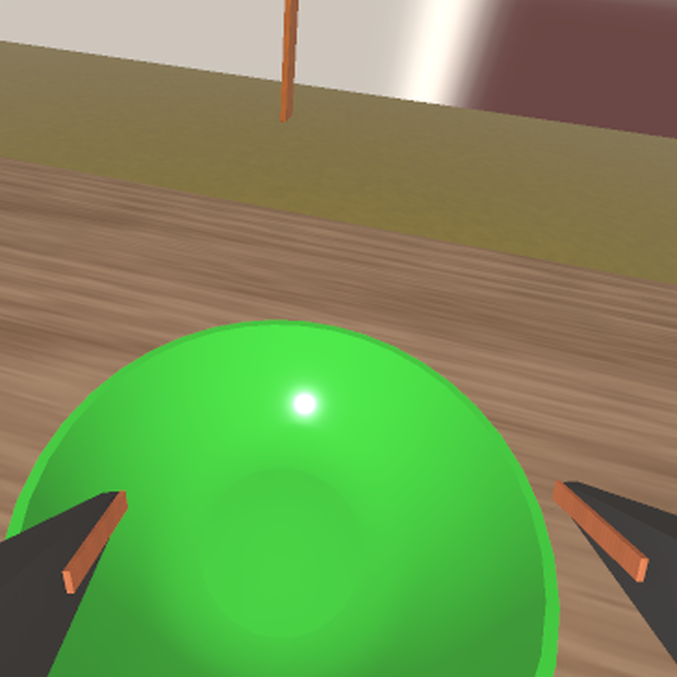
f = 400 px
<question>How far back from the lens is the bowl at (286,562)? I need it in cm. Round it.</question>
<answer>The bowl at (286,562) has a depth from the camera of 13 cm.</answer>
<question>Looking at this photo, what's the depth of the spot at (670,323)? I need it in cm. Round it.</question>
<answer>The spot at (670,323) appears at a camera distance of 28 cm.</answer>
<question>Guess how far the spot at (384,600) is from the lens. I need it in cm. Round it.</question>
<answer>From where the picture was taken, the spot at (384,600) is about 13 cm away.</answer>
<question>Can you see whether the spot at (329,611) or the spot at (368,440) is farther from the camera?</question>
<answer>Of the two, the spot at (329,611) and the spot at (368,440), the farther is the spot at (368,440).</answer>
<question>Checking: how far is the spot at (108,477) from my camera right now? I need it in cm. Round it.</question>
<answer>Judging by eye, the spot at (108,477) is 12 cm from the camera.</answer>
